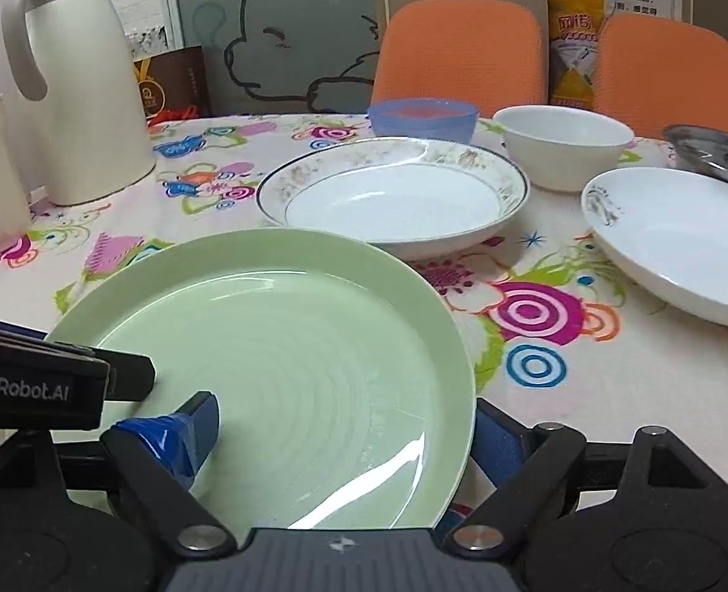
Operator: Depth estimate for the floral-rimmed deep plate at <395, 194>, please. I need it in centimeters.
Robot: 33.8 cm
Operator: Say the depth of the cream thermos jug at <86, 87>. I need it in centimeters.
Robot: 34.9 cm
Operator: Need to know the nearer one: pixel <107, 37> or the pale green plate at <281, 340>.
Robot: the pale green plate at <281, 340>
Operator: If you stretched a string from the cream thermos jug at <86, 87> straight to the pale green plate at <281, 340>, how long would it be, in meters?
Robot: 0.354 m
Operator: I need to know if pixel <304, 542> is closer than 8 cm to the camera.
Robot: yep
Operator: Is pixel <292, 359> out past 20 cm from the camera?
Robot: nope
